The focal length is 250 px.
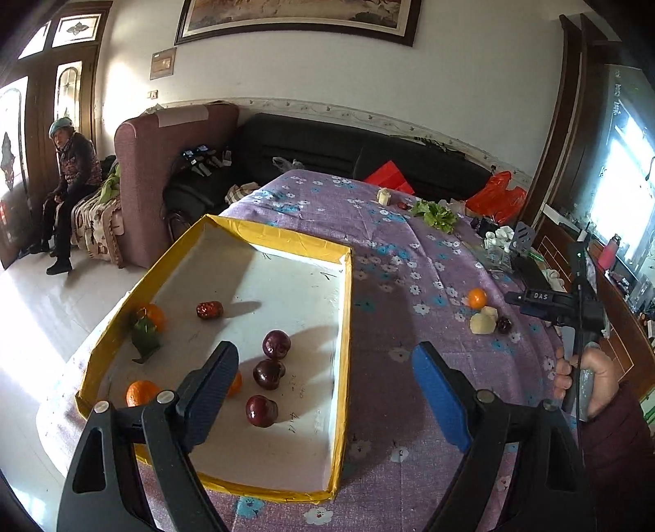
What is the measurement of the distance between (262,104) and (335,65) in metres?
0.600

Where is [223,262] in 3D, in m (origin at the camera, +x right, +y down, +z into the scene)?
(-0.144, -0.019, 0.332)

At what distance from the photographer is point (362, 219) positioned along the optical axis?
543mm

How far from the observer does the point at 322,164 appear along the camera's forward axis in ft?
4.766

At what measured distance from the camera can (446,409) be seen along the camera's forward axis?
7.6 cm

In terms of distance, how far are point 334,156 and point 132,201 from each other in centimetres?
120.7

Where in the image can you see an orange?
(234, 384)

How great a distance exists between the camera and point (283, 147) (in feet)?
4.721

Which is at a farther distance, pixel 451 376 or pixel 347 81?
pixel 347 81

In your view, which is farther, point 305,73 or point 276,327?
point 305,73

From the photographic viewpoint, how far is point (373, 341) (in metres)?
0.289

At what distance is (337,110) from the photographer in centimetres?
146.0

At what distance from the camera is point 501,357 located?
292 millimetres

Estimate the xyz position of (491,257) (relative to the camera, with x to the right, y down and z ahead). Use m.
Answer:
(0.374, -0.040, 0.479)

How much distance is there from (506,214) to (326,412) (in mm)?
1375

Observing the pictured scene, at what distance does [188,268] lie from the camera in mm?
305

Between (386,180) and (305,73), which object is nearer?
(386,180)

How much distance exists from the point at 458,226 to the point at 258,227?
21.85 inches
